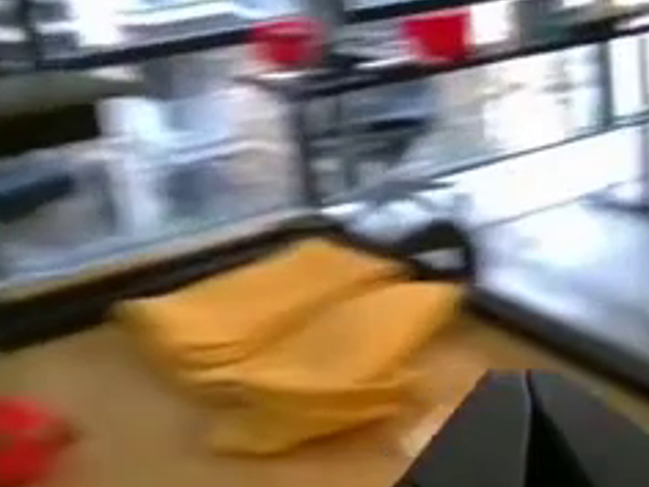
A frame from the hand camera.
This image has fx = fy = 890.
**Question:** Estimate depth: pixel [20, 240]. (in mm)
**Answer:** Close to 3195 millimeters.

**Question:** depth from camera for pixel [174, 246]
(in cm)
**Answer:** I'd estimate 88.6 centimeters.

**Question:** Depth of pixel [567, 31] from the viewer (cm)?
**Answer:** About 317.6 centimeters from the camera.

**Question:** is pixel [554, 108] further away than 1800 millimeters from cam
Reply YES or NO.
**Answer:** YES

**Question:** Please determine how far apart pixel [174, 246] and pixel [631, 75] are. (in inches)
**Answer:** Looks like 139.5 inches.

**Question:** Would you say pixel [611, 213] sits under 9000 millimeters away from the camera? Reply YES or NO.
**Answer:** YES

